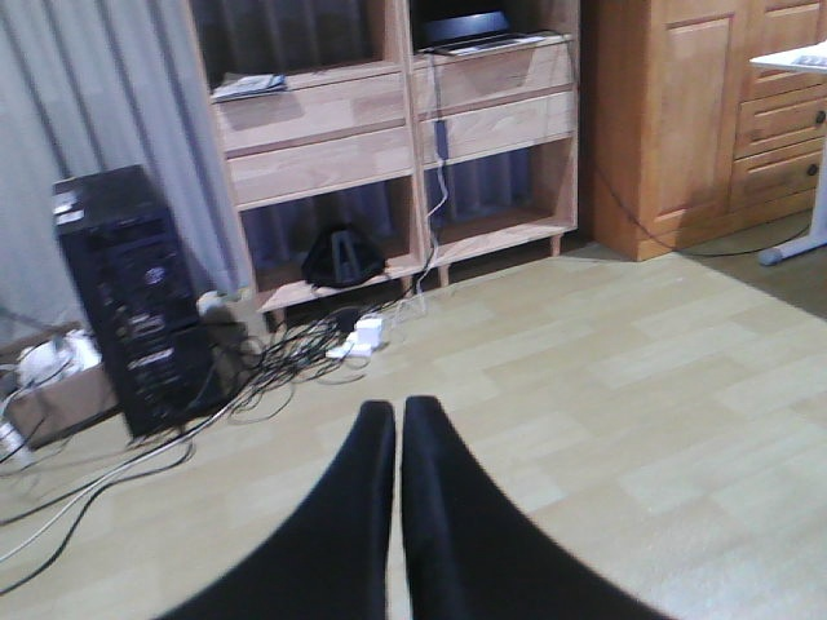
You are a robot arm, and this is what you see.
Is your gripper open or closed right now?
Almost fully closed
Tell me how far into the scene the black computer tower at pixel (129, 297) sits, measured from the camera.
~1.54 m
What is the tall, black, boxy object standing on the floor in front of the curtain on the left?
It is a black computer tower.
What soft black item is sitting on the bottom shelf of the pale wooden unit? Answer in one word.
Bag
